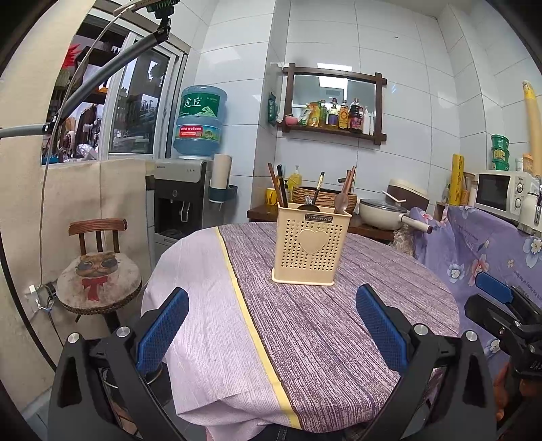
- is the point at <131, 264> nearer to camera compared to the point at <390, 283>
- no
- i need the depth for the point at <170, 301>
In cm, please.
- 8.9 centimetres
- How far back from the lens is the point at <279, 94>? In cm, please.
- 126.4 centimetres
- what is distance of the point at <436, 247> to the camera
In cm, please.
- 79.8 centimetres
